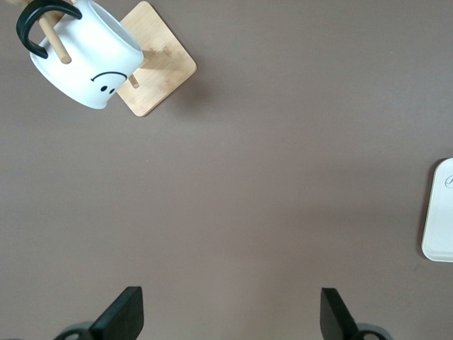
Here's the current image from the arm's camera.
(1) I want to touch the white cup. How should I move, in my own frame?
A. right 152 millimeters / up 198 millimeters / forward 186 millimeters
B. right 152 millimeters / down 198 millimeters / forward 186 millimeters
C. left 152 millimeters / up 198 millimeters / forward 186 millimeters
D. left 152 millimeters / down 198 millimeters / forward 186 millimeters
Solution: C
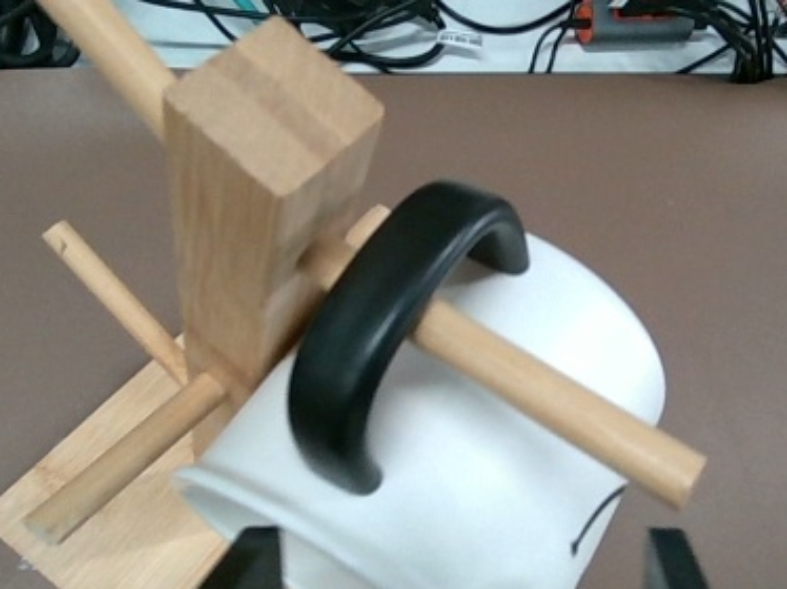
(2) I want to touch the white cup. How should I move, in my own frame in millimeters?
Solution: left 1 millimeter / up 6 millimeters / back 4 millimeters
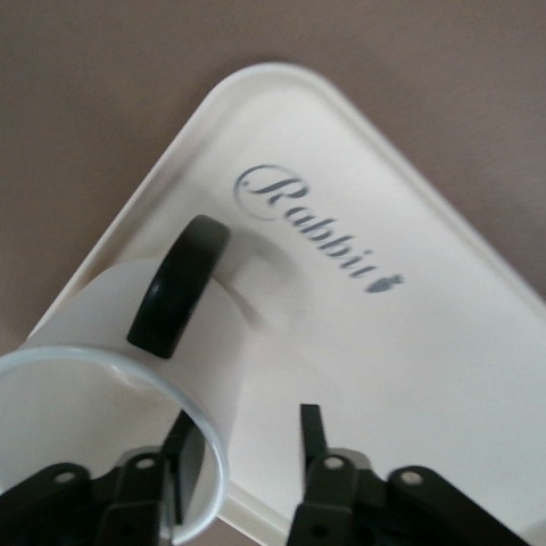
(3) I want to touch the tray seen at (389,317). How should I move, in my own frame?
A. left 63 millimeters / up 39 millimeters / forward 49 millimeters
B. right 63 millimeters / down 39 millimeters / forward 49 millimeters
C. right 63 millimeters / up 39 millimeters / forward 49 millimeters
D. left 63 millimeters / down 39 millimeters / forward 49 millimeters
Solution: C
